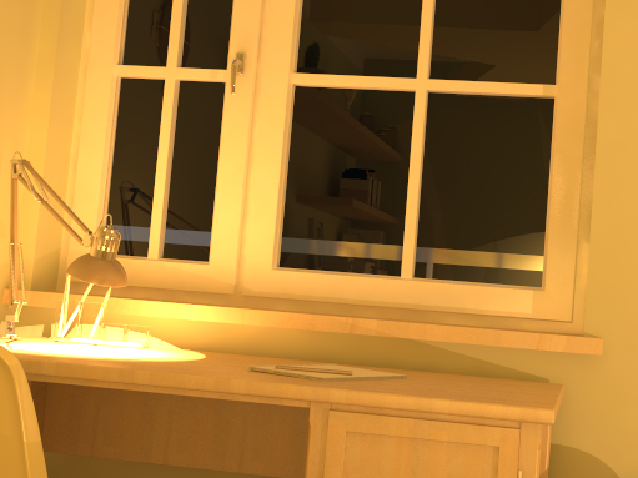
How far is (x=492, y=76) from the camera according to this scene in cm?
297

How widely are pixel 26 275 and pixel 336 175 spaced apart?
2.90 ft

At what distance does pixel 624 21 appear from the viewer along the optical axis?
8.99 feet

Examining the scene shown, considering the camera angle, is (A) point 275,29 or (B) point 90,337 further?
(A) point 275,29

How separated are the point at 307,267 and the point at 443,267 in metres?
0.38

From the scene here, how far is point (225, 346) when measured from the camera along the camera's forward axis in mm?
2944

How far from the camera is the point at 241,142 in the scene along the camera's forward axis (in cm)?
310

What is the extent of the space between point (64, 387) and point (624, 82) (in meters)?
1.65

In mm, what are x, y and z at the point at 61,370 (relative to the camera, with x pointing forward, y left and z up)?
(2283, 513, -262)

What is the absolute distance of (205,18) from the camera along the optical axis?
3.18 meters

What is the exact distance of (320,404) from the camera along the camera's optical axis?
2175 mm

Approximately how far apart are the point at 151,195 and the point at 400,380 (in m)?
1.07

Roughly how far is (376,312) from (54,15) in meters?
1.21

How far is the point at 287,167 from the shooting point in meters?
3.09

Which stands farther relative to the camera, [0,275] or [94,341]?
[0,275]

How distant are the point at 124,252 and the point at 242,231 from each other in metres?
0.36

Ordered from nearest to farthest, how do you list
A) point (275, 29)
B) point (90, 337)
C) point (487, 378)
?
point (487, 378), point (90, 337), point (275, 29)

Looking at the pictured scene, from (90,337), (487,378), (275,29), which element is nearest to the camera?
(487,378)

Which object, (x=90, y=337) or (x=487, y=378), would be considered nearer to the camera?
(x=487, y=378)

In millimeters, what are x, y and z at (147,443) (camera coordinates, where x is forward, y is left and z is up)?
(2901, 435, -523)

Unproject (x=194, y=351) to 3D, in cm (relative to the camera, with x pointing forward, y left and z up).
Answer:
(290, 32, -29)

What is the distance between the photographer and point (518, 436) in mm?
2069

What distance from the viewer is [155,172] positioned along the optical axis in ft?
10.5
